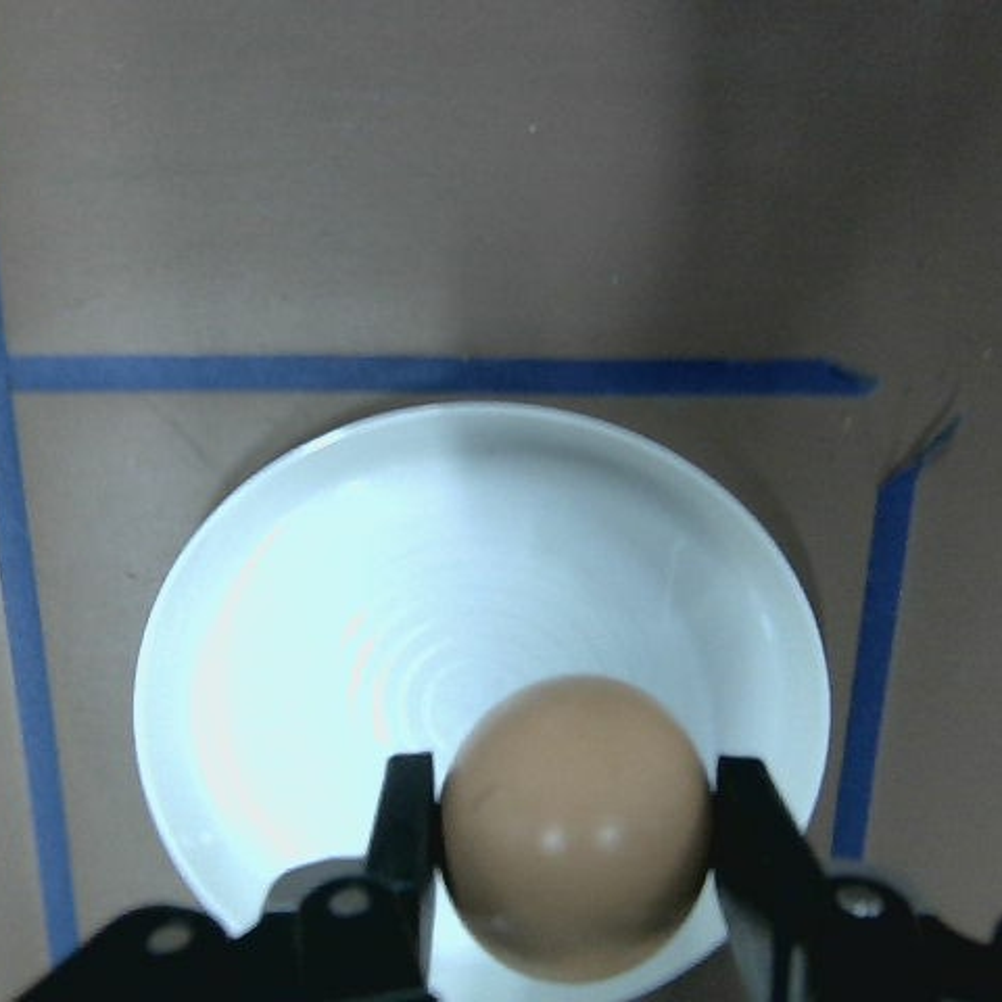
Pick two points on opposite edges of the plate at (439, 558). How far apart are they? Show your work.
True span ≈ 15.4 cm
Edge pixels: (134, 707), (796, 579)
Span in pixels = √((796 - 134)² + (707 - 579)²) = 674 px
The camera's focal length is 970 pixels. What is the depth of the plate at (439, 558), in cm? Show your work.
Depth = focal length · true span / span in pixels = 970 · 15.4 / 674 = 22.2 cm
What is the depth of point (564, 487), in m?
0.214
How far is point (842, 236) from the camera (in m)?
0.205
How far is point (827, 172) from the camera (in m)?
0.201
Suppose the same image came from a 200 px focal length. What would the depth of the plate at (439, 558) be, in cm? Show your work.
Depth = focal length · true span / span in pixels = 200 · 15.4 / 674 = 4.6 cm
